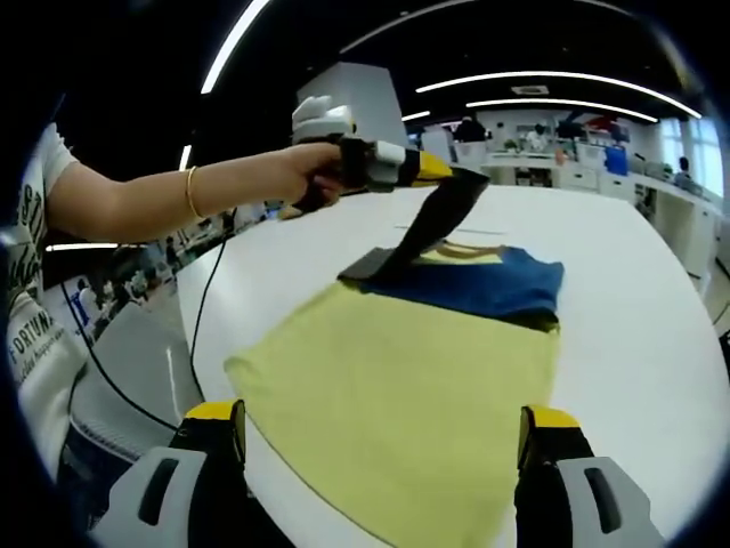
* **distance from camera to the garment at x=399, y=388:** 8 in.
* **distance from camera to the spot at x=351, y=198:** 54 in.
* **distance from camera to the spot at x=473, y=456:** 5 in.
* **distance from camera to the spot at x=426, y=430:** 7 in.
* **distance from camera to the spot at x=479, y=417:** 6 in.
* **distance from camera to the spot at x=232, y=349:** 13 in.
